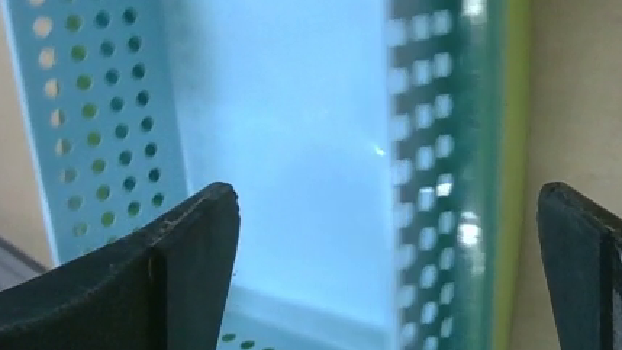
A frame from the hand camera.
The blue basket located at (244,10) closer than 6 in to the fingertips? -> no
